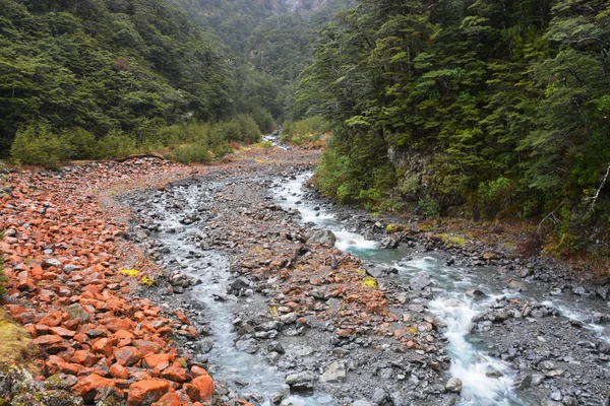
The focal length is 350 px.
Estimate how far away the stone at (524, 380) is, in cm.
601.2
